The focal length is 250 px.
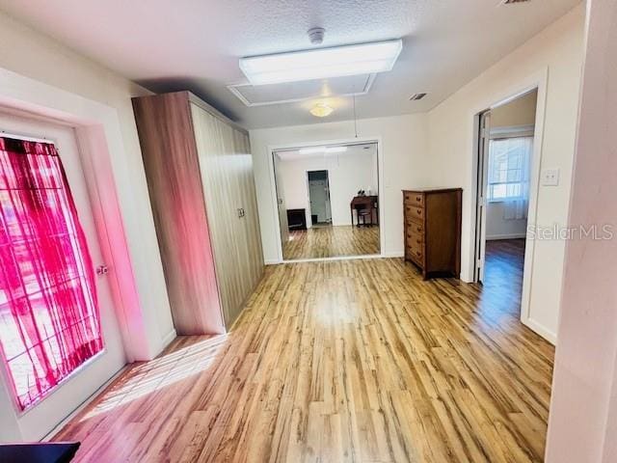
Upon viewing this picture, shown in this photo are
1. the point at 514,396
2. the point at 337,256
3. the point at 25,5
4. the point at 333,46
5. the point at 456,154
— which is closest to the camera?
the point at 25,5

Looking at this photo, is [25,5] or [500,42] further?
[500,42]

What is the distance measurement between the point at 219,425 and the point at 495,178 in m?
5.90

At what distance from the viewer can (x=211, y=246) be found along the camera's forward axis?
2379mm

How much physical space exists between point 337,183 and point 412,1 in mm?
6957

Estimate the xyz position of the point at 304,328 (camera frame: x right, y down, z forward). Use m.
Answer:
(-0.04, 0.97, 2.50)

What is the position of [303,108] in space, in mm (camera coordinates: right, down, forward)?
(-71, -1657, 3375)

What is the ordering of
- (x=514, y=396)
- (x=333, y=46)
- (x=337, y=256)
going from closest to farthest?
(x=514, y=396)
(x=333, y=46)
(x=337, y=256)

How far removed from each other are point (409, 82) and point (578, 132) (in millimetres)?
2366

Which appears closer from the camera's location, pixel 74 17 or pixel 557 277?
pixel 74 17

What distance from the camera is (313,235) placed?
7.16 m

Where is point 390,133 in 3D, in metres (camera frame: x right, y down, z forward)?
(1.37, -1.63, 4.18)

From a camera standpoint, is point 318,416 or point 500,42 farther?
point 500,42

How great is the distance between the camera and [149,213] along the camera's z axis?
2.30 meters

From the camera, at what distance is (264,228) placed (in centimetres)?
464

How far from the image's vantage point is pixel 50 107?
151cm

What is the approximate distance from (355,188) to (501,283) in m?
5.74

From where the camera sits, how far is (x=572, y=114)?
5.65ft

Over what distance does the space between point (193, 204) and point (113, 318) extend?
1144 mm

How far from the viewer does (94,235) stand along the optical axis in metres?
1.97

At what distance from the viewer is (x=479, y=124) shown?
9.36 ft

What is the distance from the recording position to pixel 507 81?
228 centimetres

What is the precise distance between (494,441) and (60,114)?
316 cm
